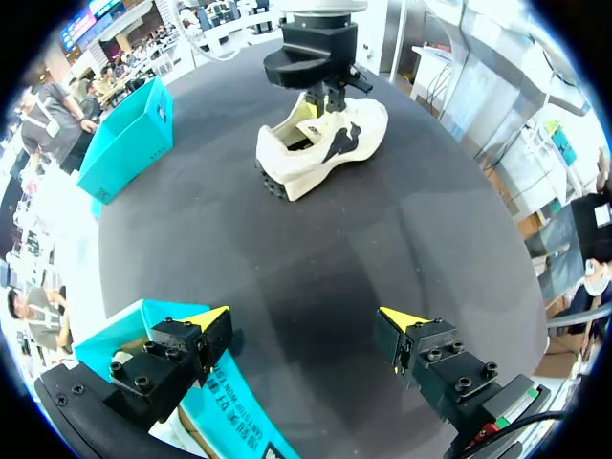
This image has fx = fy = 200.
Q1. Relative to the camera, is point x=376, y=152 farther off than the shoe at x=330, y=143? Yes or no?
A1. Yes

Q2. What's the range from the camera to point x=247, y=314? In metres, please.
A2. 0.275 metres

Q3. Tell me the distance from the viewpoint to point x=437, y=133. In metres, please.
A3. 0.371 metres

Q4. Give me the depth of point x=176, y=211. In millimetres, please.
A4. 345 millimetres

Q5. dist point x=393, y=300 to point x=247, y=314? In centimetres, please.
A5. 21.7 centimetres

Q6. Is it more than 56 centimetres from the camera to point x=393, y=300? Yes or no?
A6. No

